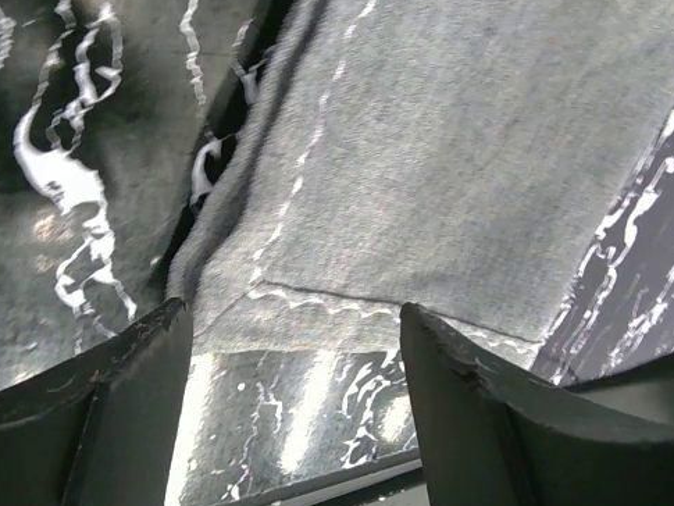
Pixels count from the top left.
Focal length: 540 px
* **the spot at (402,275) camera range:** 0.27 m
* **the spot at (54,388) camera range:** 0.08 m
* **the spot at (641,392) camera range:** 0.22 m
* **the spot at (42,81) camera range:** 0.14 m
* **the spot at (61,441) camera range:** 0.07 m
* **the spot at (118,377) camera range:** 0.09 m
